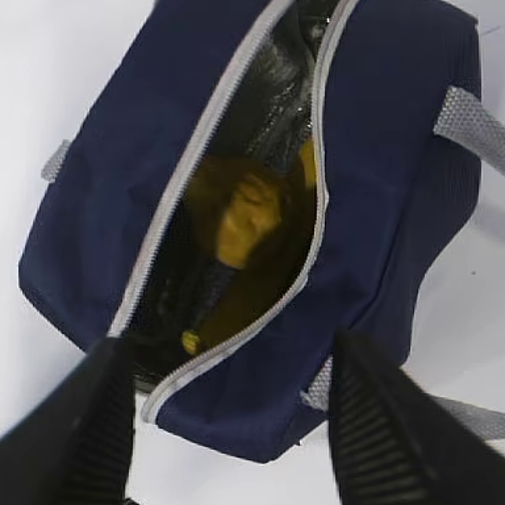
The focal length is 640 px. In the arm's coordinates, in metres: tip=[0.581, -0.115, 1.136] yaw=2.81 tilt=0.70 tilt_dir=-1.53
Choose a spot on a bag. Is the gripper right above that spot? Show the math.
Bag: at (391, 149)
Where the gripper would land: (322, 381)
Error right in the image ≈ 0.030 m
Error up in the image ≈ 0.083 m
Image right, in the arm's axes = (cos(yaw), sin(yaw)) = (cos(2.81), sin(2.81)) = (-0.946, 0.326)
Image up, in the arm's axes = (-sin(yaw), cos(yaw)) = (-0.326, -0.946)
Move = error right × image right + error up × image up = 0.030 × (-0.946, 0.326) + 0.083 × (-0.326, -0.946) = (-0.055, -0.069) m
New position = tip + move = (0.581, -0.115) + (-0.055, -0.069) = (0.526, -0.184) m
Length of the move = √((-0.055)² + (-0.069)²) = 0.088 m
Lined up (within 0.02 m)? 0.088 ≥ 0.02, so no
